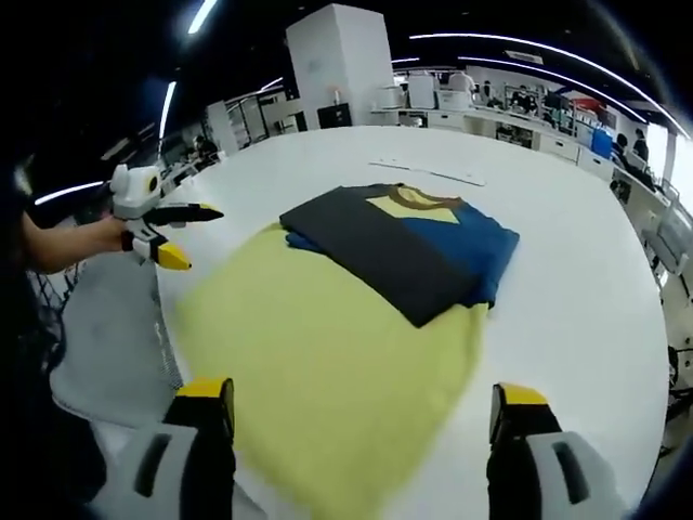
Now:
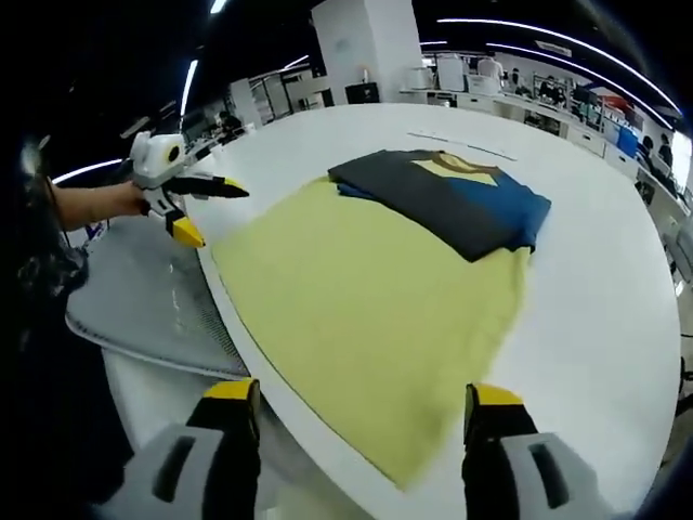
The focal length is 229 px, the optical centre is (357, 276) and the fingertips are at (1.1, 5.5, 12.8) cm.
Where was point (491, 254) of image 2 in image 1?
[443, 313]
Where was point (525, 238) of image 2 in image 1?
[484, 291]
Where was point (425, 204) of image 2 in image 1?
[373, 256]
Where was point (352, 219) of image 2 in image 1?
[299, 276]
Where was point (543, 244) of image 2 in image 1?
[506, 291]
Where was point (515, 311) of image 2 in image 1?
[467, 381]
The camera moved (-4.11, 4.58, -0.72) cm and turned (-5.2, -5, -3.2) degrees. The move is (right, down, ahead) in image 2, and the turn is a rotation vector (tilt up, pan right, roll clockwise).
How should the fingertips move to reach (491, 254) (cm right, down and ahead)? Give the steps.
Match in image 1: (443, 313)
Lens distortion: too large to triangulate
Estimated depth ≈ 20.9 cm
Right of the camera ≈ 13.9 cm
Down from the camera ≈ -2.4 cm
From the fingertips = (right, down, depth) - fingertips = (13.9, -2.4, 20.9) - (1.1, 5.5, 12.8) = (12.8, -7.9, 8.1) cm
Between the fingers? no
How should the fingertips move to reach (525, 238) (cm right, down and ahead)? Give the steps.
Match in image 1: (484, 291)
Lens distortion: too large to triangulate
Estimated depth ≈ 20.4 cm
Right of the camera ≈ 18.9 cm
Down from the camera ≈ -4.2 cm
From the fingertips = (right, down, depth) - fingertips = (18.9, -4.2, 20.4) - (1.1, 5.5, 12.8) = (17.8, -9.7, 7.6) cm
Between the fingers? no
